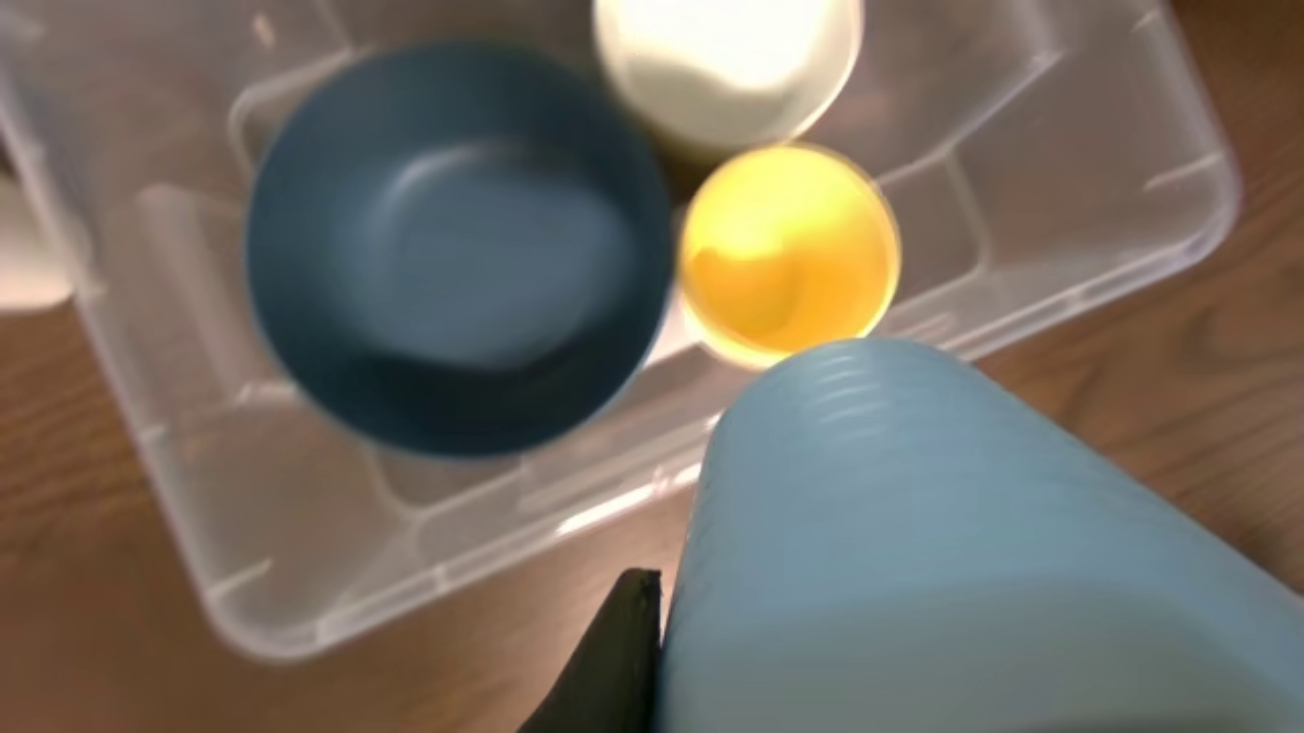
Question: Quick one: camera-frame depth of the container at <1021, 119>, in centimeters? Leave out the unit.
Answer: 29.6

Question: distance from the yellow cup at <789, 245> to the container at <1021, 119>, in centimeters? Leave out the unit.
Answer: 12.2

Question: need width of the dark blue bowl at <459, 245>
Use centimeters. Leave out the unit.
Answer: 16.6

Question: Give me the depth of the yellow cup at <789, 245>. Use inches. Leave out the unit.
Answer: 11.3

